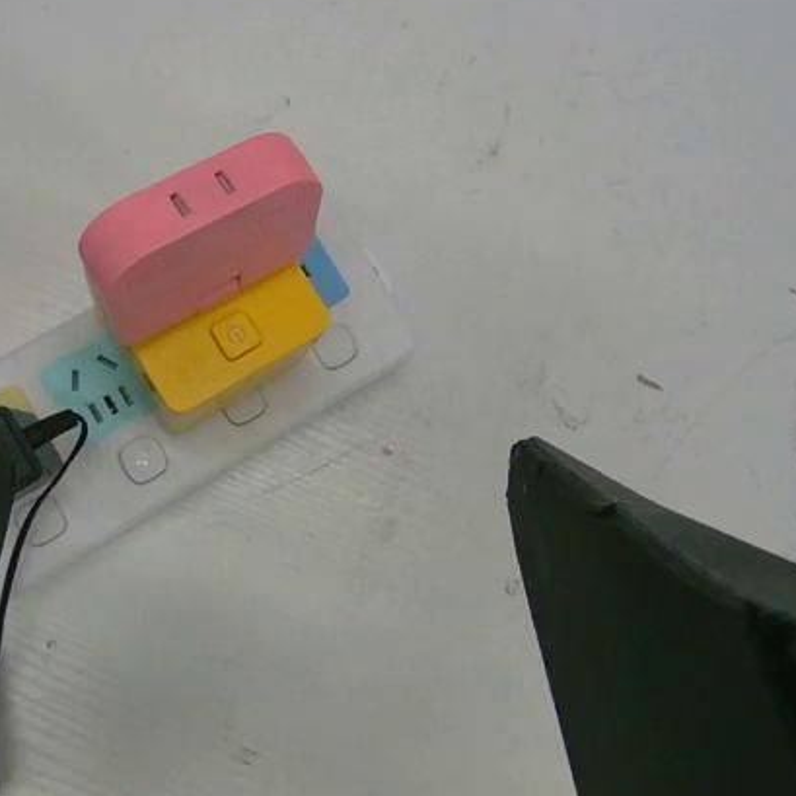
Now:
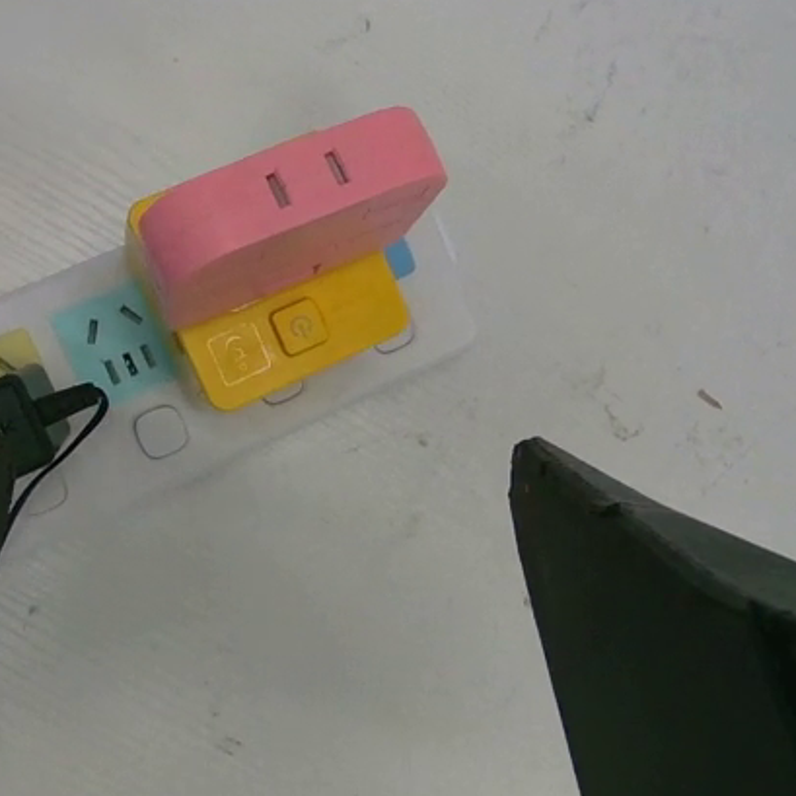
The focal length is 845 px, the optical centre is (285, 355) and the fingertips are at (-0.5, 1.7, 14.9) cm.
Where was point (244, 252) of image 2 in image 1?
[159, 253]
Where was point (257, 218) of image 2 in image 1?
[165, 227]
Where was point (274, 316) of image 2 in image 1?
[213, 328]
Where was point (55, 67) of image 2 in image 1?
[25, 170]
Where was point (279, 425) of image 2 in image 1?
[248, 443]
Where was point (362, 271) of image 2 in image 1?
[284, 282]
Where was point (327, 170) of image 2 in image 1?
[218, 185]
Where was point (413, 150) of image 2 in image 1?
[285, 161]
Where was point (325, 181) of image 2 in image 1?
[217, 194]
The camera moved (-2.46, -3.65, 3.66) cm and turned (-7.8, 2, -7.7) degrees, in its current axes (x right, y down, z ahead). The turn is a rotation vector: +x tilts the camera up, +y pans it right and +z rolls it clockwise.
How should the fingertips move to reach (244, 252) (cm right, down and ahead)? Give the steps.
In image 1: (159, 253)
Lens distortion: small
With the camera's turn undone = (159, 253) rotated by (7.8, -2, 7.7) degrees = (148, 114)
Shift in y = 114 − 252 = -138 px
Pixels from centre = 114 − 355 = -241 px
Depth = (focal length × move down − pixels from centre × move ahead) / shift = (845 × (-3.65) − (-241) × 3.66) / (-138) = (-3084.25 − (-882.06)) / (-138) = -2202.19 / (-138) = 16.0 cm
Right of the camera = (x − centre x) × depth / focal length = (244 − 285) × 16.0 / 845 = -0.8 cm
Down from the camera = (y − centre y) × depth / focal length = (252 − 355) × 16.0 / 845 = -2.0 cm
From the fingertips = (right, down, depth) − fingertips = (-0.8, -2.0, 16.0) − (-0.5, 1.7, 14.9) = (-0.3, -3.7, 1.1) cm
Between the fingers? no
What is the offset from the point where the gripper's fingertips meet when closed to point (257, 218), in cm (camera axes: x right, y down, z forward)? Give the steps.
In image 1: (165, 227)
Lens distortion: small
With the camera's turn undone = (165, 227) rotated by (7.8, -2, 7.7) degrees = (157, 88)
Shift in y = 88 − 218 = -130 px
Pixels from centre = 88 − 355 = -267 px
Depth = (focal length × move down − pixels from centre × move ahead) / shift = (845 × (-3.65) − (-267) × 3.66) / (-130) = (-3084.25 − (-977.22)) / (-130) = -2107.03 / (-130) = 16.2 cm
Right of the camera = (x − centre x) × depth / focal length = (257 − 285) × 16.2 / 845 = -0.5 cm
Down from the camera = (y − centre y) × depth / focal length = (218 − 355) × 16.2 / 845 = -2.6 cm
From the fingertips = (right, down, depth) − fingertips = (-0.5, -2.6, 16.2) − (-0.5, 1.7, 14.9) = (0.0, -4.3, 1.3) cm
Between the fingers? no
